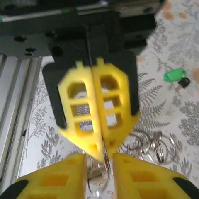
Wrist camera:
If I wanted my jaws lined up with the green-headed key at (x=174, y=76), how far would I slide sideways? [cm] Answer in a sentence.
Relative to the jaws, the side-to-side position of the green-headed key at (x=174, y=76) is 15.1 centimetres to the right.

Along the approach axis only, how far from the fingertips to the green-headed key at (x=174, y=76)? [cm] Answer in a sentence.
Along where the gripper points, the separation between its tips and the green-headed key at (x=174, y=76) is 23.4 centimetres.

